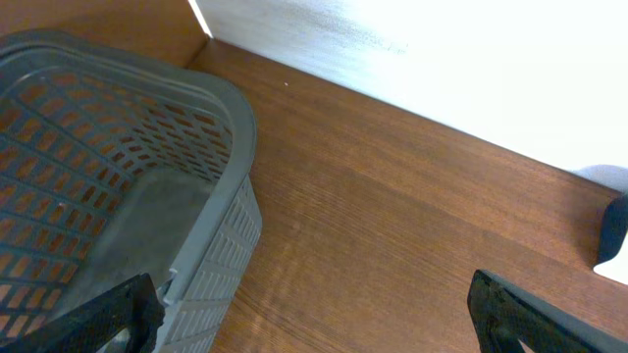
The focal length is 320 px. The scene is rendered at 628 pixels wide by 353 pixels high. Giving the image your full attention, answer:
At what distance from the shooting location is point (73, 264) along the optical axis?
1.512ft

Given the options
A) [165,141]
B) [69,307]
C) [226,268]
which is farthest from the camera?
[69,307]

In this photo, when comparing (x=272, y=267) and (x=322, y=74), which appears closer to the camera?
(x=272, y=267)

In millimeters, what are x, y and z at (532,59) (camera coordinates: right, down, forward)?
(264, -144, 384)

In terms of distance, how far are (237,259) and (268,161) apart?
0.206m

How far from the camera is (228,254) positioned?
34.5 centimetres

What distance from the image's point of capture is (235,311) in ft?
1.538

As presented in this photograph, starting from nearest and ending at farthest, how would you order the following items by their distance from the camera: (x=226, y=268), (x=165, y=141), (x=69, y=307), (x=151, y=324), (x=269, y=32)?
(x=151, y=324)
(x=226, y=268)
(x=165, y=141)
(x=69, y=307)
(x=269, y=32)

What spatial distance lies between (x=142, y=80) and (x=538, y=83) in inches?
18.25

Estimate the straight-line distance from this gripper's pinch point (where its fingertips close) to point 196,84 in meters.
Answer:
0.232

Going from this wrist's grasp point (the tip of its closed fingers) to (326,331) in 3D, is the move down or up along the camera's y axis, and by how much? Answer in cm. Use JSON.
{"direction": "down", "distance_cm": 18.6}

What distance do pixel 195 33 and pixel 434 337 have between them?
0.700 metres

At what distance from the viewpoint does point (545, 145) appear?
1.618ft

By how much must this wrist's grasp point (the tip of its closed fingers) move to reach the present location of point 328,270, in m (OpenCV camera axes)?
(0.020, 0.107, 0.388)

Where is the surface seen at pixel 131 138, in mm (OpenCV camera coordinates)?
(-265, -56, 457)

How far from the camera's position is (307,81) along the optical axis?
24.54 inches

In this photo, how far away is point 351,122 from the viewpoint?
581mm

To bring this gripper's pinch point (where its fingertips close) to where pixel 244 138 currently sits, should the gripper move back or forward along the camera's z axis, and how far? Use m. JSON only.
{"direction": "forward", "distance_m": 0.146}

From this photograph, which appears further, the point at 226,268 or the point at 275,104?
the point at 275,104

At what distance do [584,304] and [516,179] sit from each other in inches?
7.70

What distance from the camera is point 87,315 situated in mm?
71

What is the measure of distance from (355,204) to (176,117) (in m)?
0.304

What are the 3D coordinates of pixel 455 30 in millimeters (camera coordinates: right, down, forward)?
(178, -186, 401)

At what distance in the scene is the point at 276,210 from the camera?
52.6 cm

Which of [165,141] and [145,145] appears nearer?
[165,141]

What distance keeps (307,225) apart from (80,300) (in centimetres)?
35.1

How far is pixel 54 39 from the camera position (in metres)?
0.310
